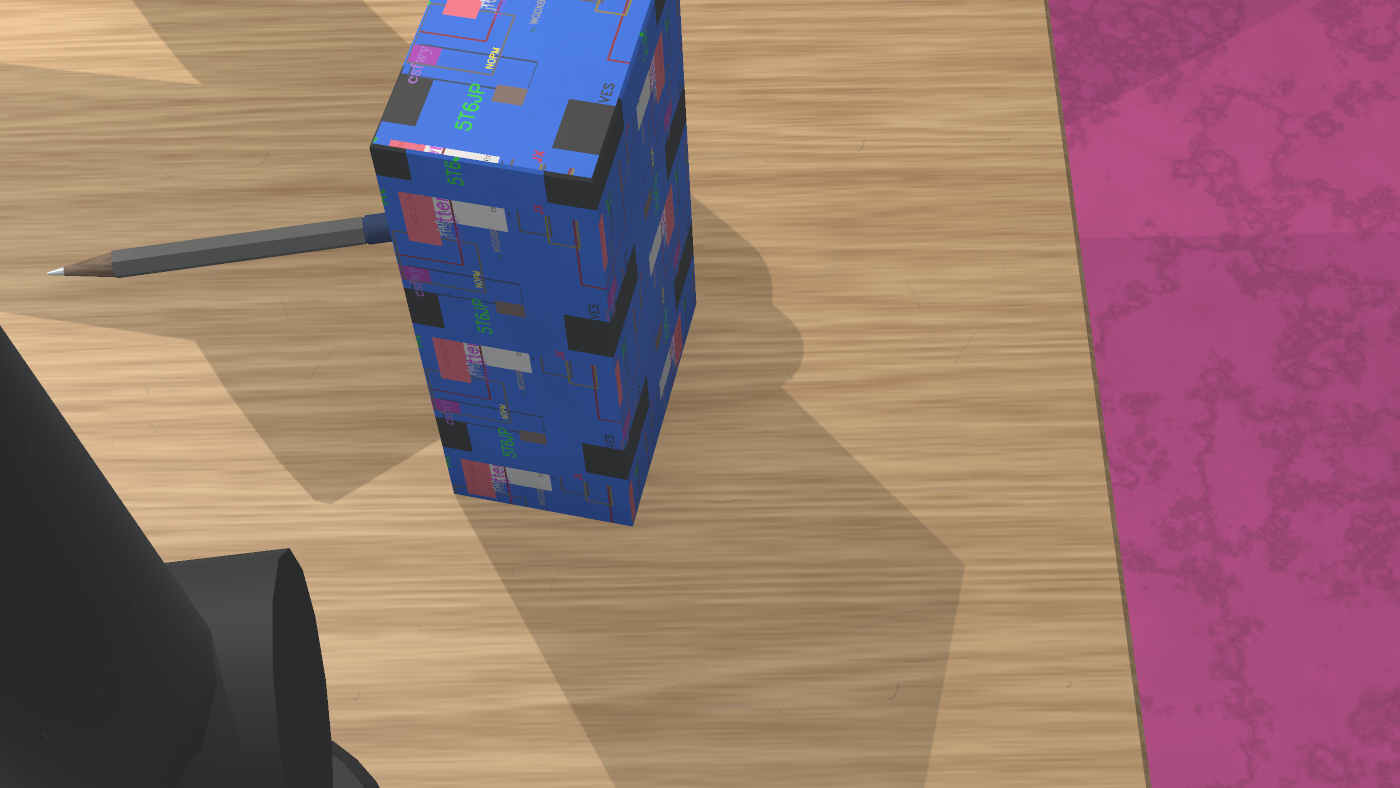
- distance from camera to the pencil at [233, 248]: 71.7 cm.
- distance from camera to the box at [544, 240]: 54.6 cm.
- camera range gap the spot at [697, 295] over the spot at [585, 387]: 11.1 cm.
